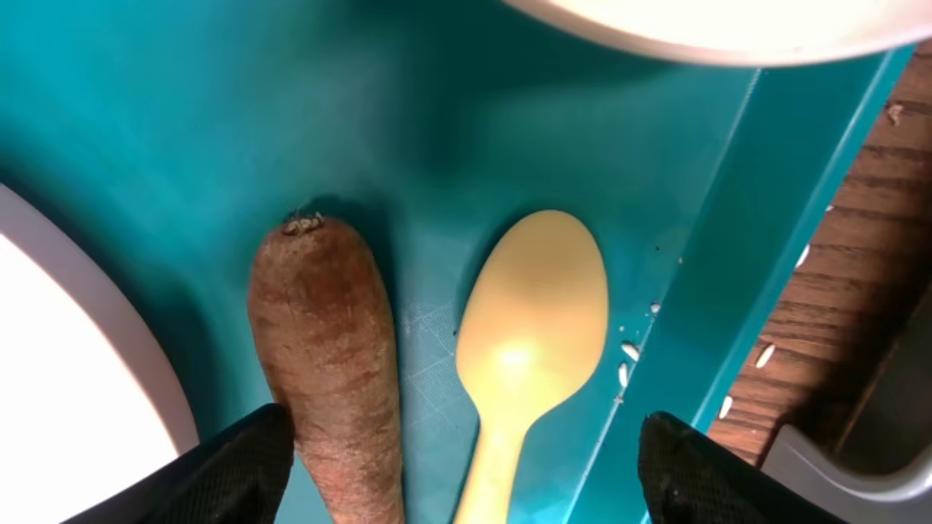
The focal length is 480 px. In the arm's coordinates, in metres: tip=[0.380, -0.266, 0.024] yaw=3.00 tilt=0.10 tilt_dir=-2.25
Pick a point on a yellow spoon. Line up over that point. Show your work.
Yellow spoon: at (535, 318)
Where the gripper would land: (459, 380)
Error right in the picture ≈ 0.016 m
Error up in the picture ≈ 0.017 m
Picture right, in the arm's axes = (cos(yaw), sin(yaw)) = (cos(3.00), sin(3.00)) = (-0.990, 0.141)
Picture up, in the arm's axes = (-sin(yaw), cos(yaw)) = (-0.141, -0.990)
Move = error right * picture right + error up * picture up = 0.016 * (-0.990, 0.141) + 0.017 * (-0.141, -0.990) = (-0.018, -0.015) m
Target = tip + move = (0.380, -0.266) + (-0.018, -0.015) = (0.362, -0.281) m
Length of the move = sqrt((-0.018)^2 + (-0.015)^2) = 0.023 m
Lined up before the move (within 0.02 m)? 0.023 >= 0.02, so no
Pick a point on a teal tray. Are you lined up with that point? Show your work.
Teal tray: at (423, 117)
Where the gripper would land: (459, 380)
Error right in the picture ≈ -0.008 m
Error up in the picture ≈ 0.058 m
Picture right, in the arm's axes = (cos(yaw), sin(yaw)) = (cos(3.00), sin(3.00)) = (-0.990, 0.141)
Picture up, in the arm's axes = (-sin(yaw), cos(yaw)) = (-0.141, -0.990)
Move = error right * picture right + error up * picture up = -0.008 * (-0.990, 0.141) + 0.058 * (-0.141, -0.990) = (0.000, -0.059) m
Target = tip + move = (0.380, -0.266) + (0.000, -0.059) = (0.380, -0.325) m
Length of the move = sqrt(0.000^2 + (-0.059)^2) = 0.059 m
Lined up (within 0.02 m)? 0.059 >= 0.02, so no
